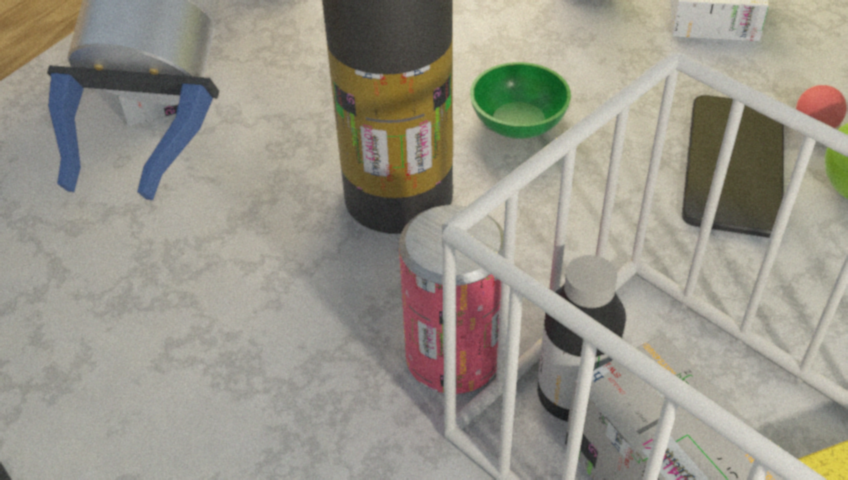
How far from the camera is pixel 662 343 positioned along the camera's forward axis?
618mm

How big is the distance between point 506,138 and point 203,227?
0.263m

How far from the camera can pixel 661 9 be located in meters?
0.981

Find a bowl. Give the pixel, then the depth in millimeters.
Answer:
[520, 99], 884 millimeters

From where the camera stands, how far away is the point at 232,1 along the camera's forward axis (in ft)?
3.303

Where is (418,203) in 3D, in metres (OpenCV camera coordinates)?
(-0.004, -0.028, 0.765)

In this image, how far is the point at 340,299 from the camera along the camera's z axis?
2.432 ft

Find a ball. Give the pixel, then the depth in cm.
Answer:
(823,105), 82.5 cm

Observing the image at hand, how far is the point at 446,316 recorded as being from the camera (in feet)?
1.852

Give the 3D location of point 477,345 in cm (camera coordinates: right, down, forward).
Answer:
(3.4, 6.7, 64.3)

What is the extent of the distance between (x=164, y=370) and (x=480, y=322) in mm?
231

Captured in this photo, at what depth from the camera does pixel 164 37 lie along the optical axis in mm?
561

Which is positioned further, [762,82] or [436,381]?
[762,82]

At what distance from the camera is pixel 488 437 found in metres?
0.659

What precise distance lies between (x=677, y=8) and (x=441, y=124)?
0.327 metres

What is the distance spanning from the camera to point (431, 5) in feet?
2.117

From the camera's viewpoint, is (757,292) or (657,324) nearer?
(757,292)

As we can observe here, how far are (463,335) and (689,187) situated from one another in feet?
0.891
